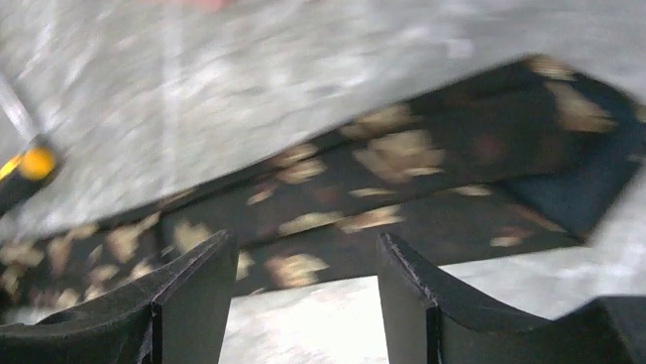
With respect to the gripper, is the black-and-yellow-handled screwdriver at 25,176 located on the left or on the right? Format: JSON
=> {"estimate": "left"}
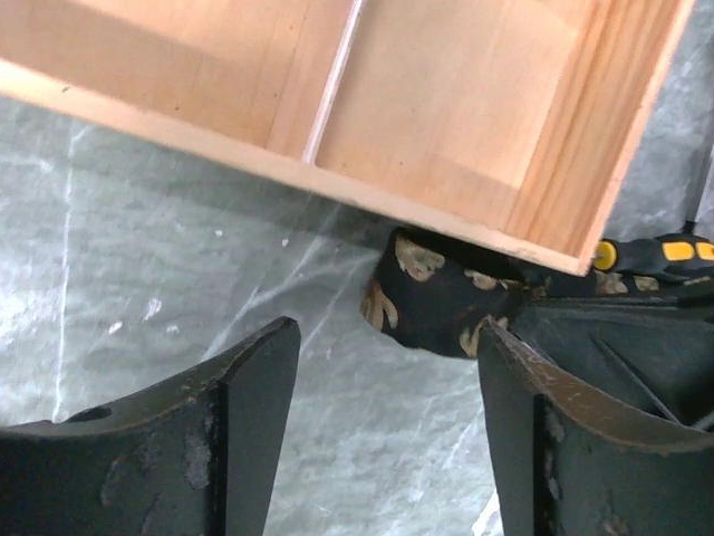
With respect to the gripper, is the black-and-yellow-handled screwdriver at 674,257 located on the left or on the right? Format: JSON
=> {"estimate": "right"}
